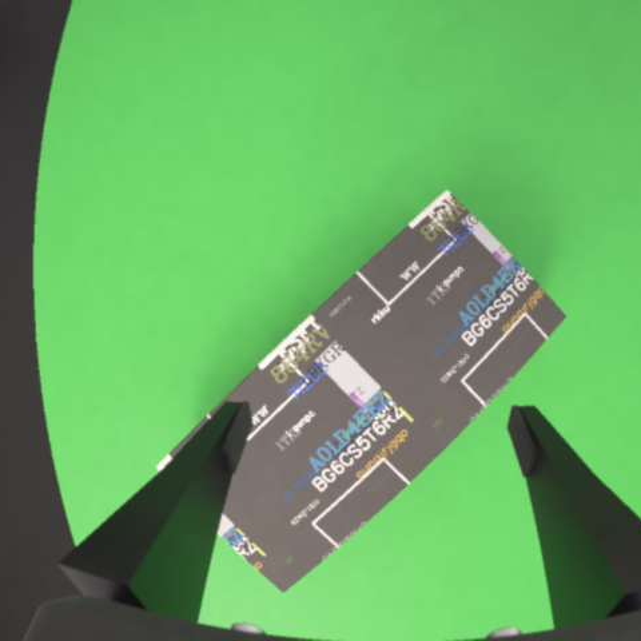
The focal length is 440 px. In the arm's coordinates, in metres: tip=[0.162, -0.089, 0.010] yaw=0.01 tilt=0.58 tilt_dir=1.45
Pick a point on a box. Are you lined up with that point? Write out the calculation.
Box: at (377, 387)
Spot straight below the gripper: (370, 402)
Error right in the image: about 0.003 m
Error up in the image: about 0.006 m
Image right, in the arm's axes = (cos(yaw), sin(yaw)) = (cos(0.01), sin(0.01)) = (1.000, 0.010)
Image up, in the arm's axes = (-sin(yaw), cos(yaw)) = (-0.010, 1.000)
Move = error right * image right + error up * image up = 0.003 * (1.000, 0.010) + 0.006 * (-0.010, 1.000) = (0.003, 0.006) m
New position = tip + move = (0.162, -0.089) + (0.003, 0.006) = (0.165, -0.083) m
Distance to move = sqrt(0.003^2 + 0.006^2) = 0.007 m
Lined up (within 0.02 m)? 0.007 < 0.02, so yes
